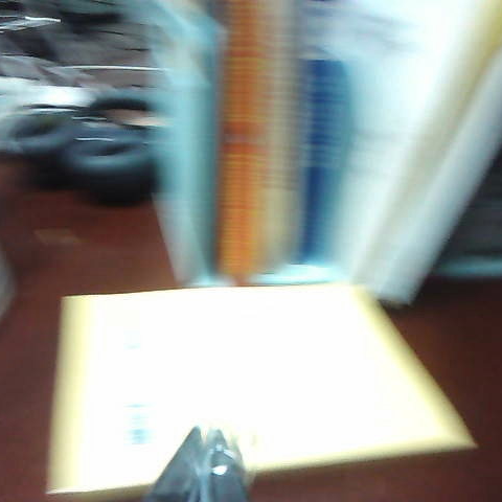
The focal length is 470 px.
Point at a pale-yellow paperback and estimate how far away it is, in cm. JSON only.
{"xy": [241, 388], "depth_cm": 25.5}
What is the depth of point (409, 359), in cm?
29.0
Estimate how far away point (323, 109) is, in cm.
30.6
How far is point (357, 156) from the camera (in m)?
0.32
